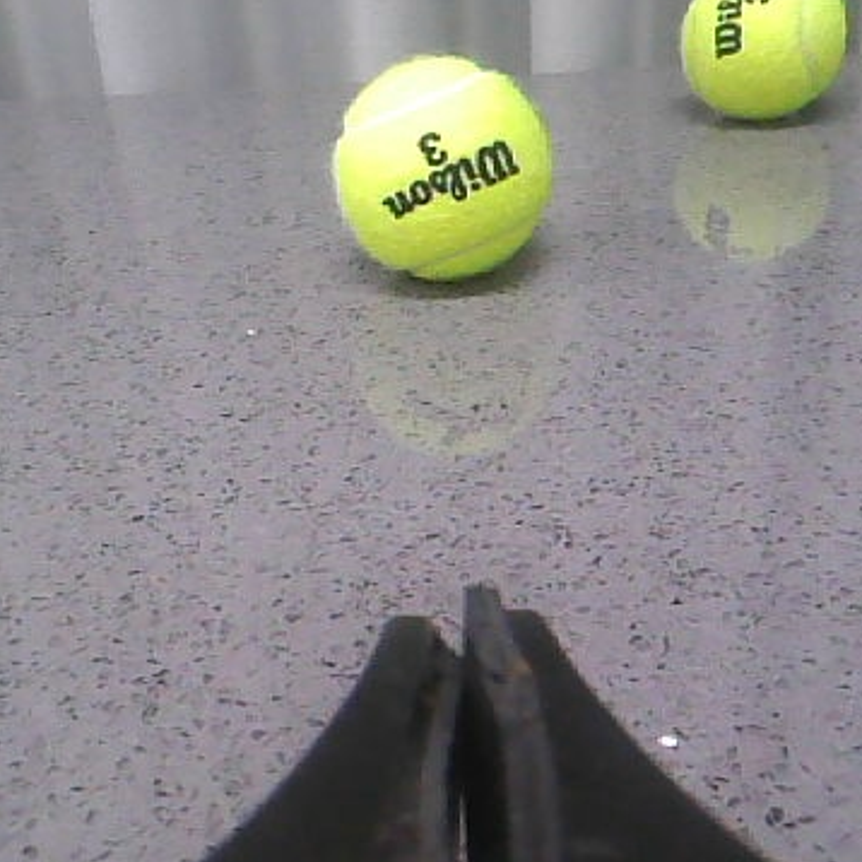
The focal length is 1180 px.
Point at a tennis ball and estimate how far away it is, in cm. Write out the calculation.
Location: (441, 157)
Edges: (441, 56), (441, 278)
Size in pixels = 278 − 56 = 222 px
Physical size ≈ 6.6 cm
Distance = focal length × physical size / size in pixels = 1180 × 6.6 / 222 = 35.1 cm
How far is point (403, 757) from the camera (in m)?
0.090
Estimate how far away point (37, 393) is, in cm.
32.5
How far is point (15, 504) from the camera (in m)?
0.275
